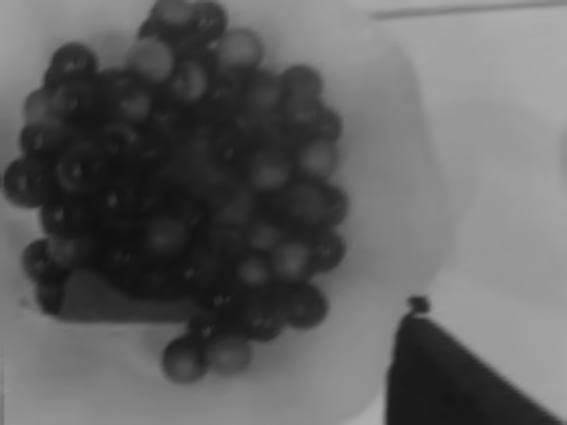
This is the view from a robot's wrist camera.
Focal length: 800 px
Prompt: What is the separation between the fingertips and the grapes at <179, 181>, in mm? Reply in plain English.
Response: Right now, the grapes at <179, 181> is 197 mm from the gripper tips.

